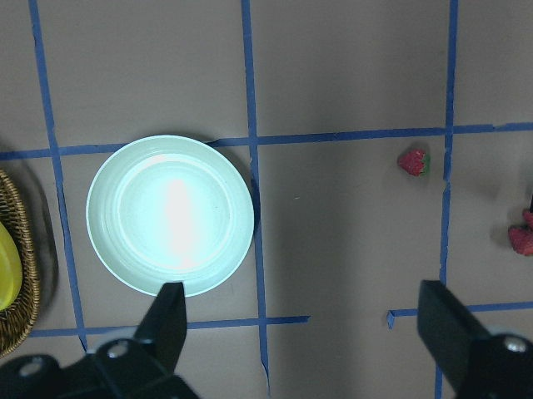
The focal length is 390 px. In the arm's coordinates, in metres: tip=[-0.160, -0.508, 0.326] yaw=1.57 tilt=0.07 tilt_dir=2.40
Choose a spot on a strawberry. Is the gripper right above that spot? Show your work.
Strawberry: pixel (413, 162)
Spot straight below the gripper: (277, 187)
Gap right in the picture ~ 0.158 m
Gap up in the picture ~ 0.030 m
Picture right, in the arm's axes = (cos(yaw), sin(yaw)) = (cos(1.57), sin(1.57)) = (0.001, 1.000)
Picture up, in the arm's axes = (-sin(yaw), cos(yaw)) = (-1.000, 0.001)
Move = gap right * picture right + gap up * picture up = 0.158 * (0.001, 1.000) + 0.030 * (-1.000, 0.001) = (-0.030, 0.158) m
New position = tip + move = (-0.160, -0.508) + (-0.030, 0.158) = (-0.190, -0.350) m
Distance to move = sqrt((-0.030)**2 + 0.158**2) = 0.161 m
Lined up (within 0.02 m)? 0.161 >= 0.02, so no
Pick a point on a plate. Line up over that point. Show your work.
Plate: pixel (169, 211)
Spot straight below the gripper: (277, 187)
Gap right in the picture ~ -0.133 m
Gap up in the picture ~ -0.026 m
Picture right, in the arm's axes = (cos(yaw), sin(yaw)) = (cos(1.57), sin(1.57)) = (0.001, 1.000)
Picture up, in the arm's axes = (-sin(yaw), cos(yaw)) = (-1.000, 0.001)
Move = gap right * picture right + gap up * picture up = -0.133 * (0.001, 1.000) + (-0.026) * (-1.000, 0.001) = (0.026, -0.133) m
New position = tip + move = (-0.160, -0.508) + (0.026, -0.133) = (-0.134, -0.641) m
Distance to move = sqrt(0.026**2 + (-0.133)**2) = 0.136 m
Lined up before the move (within 0.02 m)? 0.136 >= 0.02, so no
